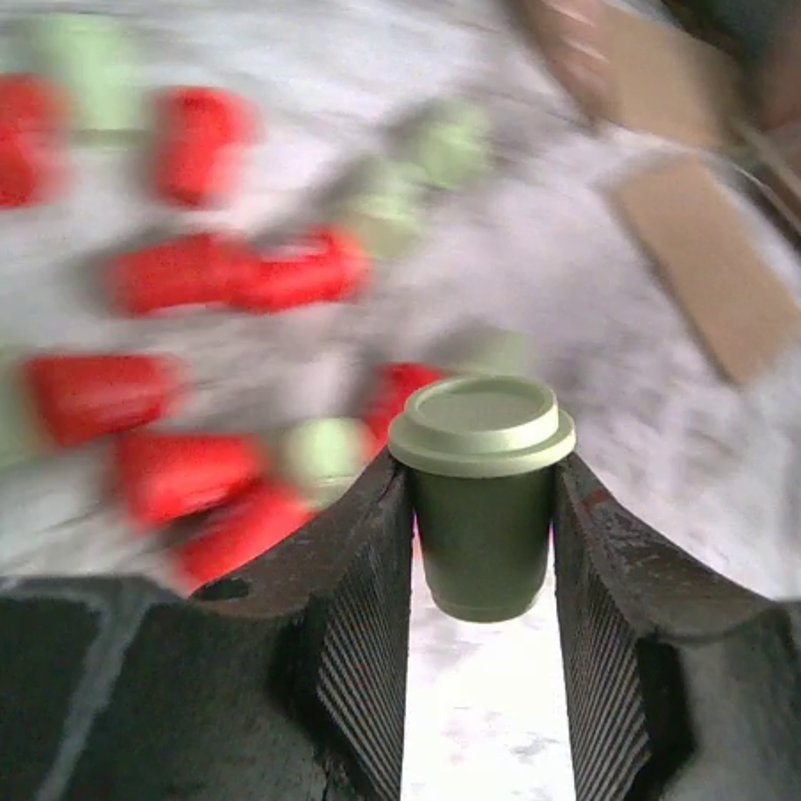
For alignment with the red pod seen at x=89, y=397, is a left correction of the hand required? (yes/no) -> Yes.
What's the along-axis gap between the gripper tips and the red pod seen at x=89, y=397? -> 0.057 m.
